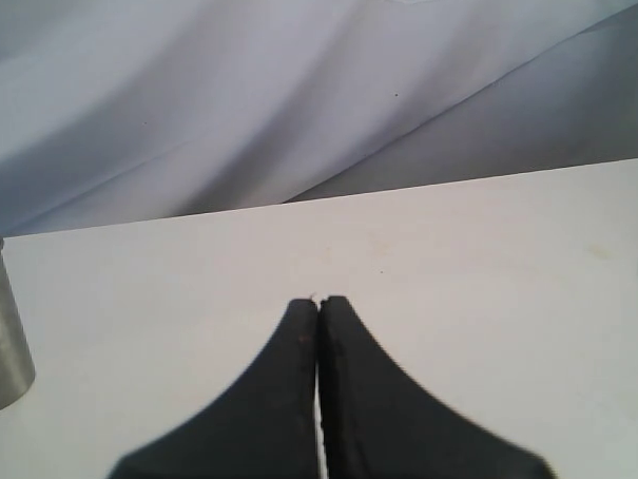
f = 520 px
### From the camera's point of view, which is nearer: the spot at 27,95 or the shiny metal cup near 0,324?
The shiny metal cup near 0,324.

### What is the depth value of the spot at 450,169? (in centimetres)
Around 94.3 cm.

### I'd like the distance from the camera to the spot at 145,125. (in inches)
Around 31.5 in.

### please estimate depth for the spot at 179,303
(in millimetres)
Around 491 mm.

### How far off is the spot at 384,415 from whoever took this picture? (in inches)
Around 2.8 in.

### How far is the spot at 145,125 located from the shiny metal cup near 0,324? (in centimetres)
Around 49.7 cm.

